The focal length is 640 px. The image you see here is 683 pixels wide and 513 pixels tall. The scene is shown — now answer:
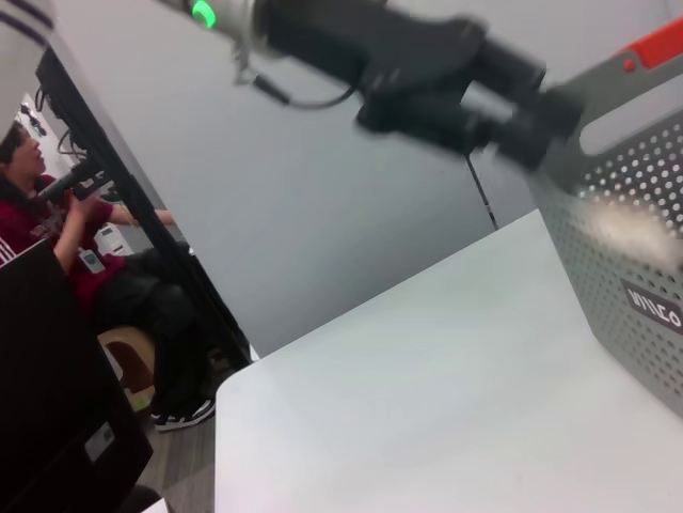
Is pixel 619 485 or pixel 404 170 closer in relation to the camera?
pixel 619 485

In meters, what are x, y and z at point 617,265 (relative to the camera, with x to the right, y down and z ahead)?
(0.158, 0.003, 0.382)

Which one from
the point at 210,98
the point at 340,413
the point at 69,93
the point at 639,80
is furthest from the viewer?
the point at 69,93

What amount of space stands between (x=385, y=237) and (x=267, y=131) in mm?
217

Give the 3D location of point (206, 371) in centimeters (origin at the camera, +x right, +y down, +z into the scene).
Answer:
(-56.4, 44.1, 258.1)

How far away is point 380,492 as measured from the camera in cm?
49.2

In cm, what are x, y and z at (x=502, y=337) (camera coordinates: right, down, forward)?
(14.1, 7.0, 59.6)

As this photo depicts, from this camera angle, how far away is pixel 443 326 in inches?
25.99

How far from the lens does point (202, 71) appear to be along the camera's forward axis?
79.3 cm

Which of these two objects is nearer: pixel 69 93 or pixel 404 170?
pixel 404 170

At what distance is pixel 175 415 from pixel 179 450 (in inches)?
7.15

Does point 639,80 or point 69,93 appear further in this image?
point 69,93

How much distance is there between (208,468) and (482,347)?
1707mm

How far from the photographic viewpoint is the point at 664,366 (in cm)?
39.5

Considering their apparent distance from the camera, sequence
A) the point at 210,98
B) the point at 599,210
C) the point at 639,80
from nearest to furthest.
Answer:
the point at 599,210
the point at 639,80
the point at 210,98

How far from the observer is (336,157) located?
85.7 centimetres

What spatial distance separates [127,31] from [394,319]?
45.7cm

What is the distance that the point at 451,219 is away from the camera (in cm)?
90.8

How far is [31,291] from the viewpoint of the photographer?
0.81 meters

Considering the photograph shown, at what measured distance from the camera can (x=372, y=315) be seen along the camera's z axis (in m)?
0.76

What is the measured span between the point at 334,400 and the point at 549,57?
0.53 m

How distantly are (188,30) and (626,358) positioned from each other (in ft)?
1.99

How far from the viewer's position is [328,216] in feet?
2.89
